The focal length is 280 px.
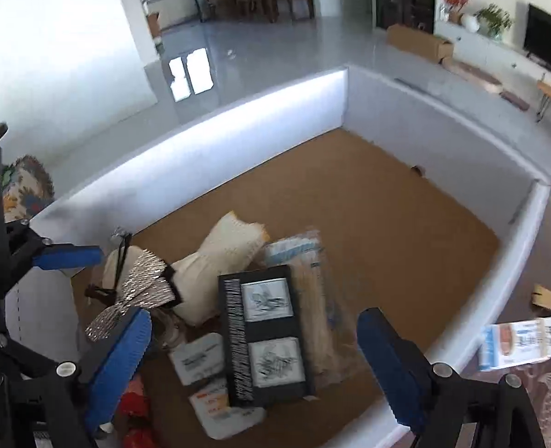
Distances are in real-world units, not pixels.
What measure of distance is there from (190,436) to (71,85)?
6.521 ft

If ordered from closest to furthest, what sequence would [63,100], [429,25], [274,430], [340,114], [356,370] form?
[274,430], [356,370], [340,114], [63,100], [429,25]

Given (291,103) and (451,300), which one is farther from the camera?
(291,103)

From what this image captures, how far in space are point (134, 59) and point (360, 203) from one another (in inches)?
75.87

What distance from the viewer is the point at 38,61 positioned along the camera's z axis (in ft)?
3.395

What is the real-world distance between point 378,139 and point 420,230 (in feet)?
0.522

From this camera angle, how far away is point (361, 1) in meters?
2.757

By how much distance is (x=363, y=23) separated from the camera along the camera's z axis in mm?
2904

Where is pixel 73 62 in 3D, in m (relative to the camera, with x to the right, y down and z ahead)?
(-1.219, -1.027, 1.217)

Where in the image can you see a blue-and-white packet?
(532, 343)

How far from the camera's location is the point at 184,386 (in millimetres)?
196

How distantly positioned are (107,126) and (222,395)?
2.081 m

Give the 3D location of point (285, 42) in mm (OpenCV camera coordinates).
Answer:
(142, -1859, 2488)

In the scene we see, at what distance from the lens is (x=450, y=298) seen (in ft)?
0.736

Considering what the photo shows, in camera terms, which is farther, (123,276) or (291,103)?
(291,103)

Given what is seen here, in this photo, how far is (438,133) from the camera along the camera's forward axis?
288 mm

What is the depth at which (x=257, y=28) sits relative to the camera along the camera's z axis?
3.062m

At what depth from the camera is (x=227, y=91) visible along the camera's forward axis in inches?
73.26
